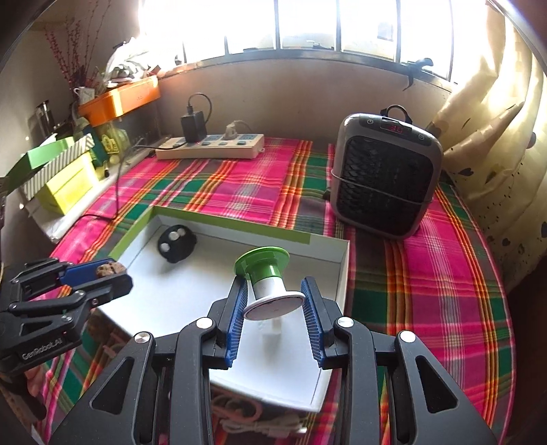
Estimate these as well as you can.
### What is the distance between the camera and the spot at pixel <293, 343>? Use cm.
The spot at pixel <293, 343> is at a depth of 15.5cm.

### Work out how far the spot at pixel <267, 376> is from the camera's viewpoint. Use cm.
In camera coordinates, the spot at pixel <267, 376> has a depth of 13.6cm.

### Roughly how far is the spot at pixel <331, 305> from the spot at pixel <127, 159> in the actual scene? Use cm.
The spot at pixel <127, 159> lies at a distance from the spot at pixel <331, 305> of about 62.2cm.

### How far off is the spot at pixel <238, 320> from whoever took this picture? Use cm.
The spot at pixel <238, 320> sits 8.7cm from the camera.

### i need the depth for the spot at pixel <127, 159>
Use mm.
Measured from the camera, the spot at pixel <127, 159> is 468mm away.

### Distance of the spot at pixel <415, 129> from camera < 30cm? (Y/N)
Y

